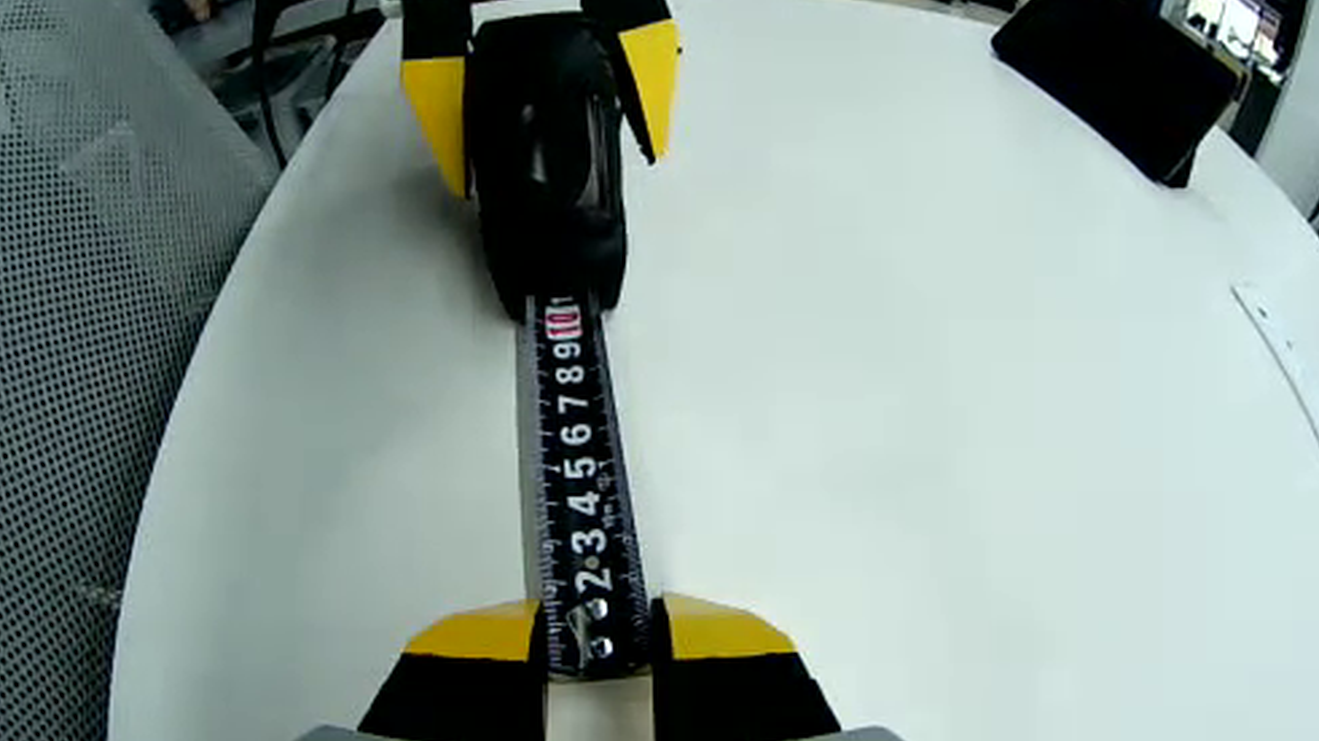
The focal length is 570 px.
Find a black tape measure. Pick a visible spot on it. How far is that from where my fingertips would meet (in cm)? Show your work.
Where the fingertips would meet: pixel (597, 594), depth: about 12.5 cm
Black tape measure: pixel (589, 540), depth: about 12.4 cm
Forward = object depth - fingertip depth = 12.4 - 12.5 = -0.1 cm
Right of the fingertips: about -0.2 cm
Down from the fingertips: about -1.5 cm
Distance = sqrt(forward^2 + right^2 + down^2) = sqrt((-0.1)^2 + (-0.2)^2 + (-1.5)^2) = 1.5 cm
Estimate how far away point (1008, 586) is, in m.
0.12
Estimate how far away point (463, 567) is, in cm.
13.5
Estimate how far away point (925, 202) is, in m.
0.23
